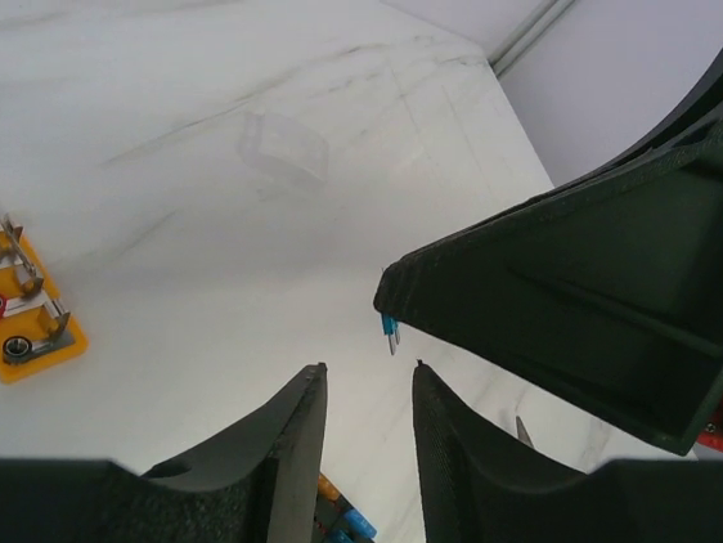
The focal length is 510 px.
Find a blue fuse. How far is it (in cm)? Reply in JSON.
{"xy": [356, 520], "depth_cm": 27.2}
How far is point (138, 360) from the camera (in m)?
0.268
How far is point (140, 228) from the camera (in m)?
0.303
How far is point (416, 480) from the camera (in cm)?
34.2
